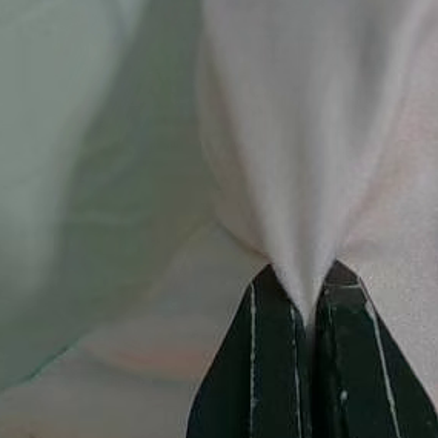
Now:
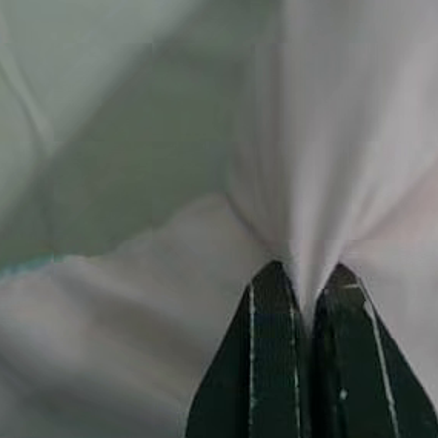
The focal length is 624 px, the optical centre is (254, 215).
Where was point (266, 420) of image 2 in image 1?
on the gripper
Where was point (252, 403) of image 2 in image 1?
on the gripper
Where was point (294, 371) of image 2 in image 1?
on the gripper
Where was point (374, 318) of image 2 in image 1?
on the gripper
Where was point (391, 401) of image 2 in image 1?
on the gripper
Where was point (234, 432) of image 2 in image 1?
on the gripper
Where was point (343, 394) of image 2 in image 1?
on the gripper
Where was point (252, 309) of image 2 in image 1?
on the gripper
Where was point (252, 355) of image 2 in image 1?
on the gripper
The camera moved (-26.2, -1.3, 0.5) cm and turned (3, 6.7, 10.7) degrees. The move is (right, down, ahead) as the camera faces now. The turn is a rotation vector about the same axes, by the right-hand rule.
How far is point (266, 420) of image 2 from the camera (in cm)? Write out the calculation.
Same point in image 1: it moves with the camera, so can't triangulate
Estimated depth ≈ 7.1 cm
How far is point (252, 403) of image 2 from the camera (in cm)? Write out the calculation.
Same point in image 1: it moves with the camera, so can't triangulate
Estimated depth ≈ 7.3 cm
